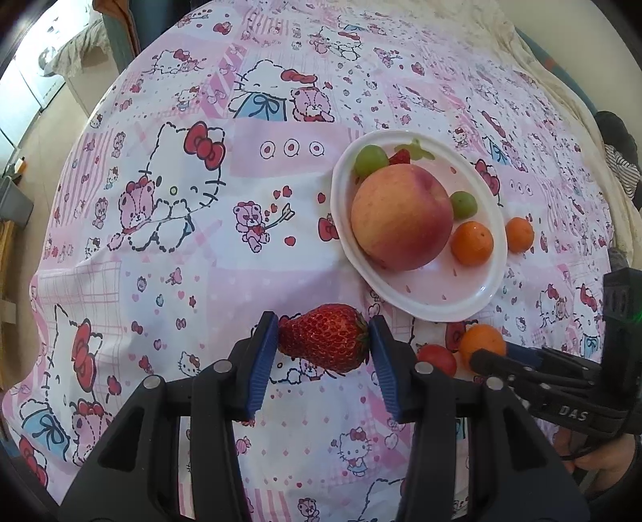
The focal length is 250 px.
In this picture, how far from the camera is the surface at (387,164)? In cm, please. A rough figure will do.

20cm or so.

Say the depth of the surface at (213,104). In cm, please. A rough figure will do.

Depth: 19cm.

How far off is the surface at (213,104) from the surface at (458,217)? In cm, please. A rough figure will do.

Best guess: 27cm.

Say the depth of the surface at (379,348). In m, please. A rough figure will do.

0.09m.

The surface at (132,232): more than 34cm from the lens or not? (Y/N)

N

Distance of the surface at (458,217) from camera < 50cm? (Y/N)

Y

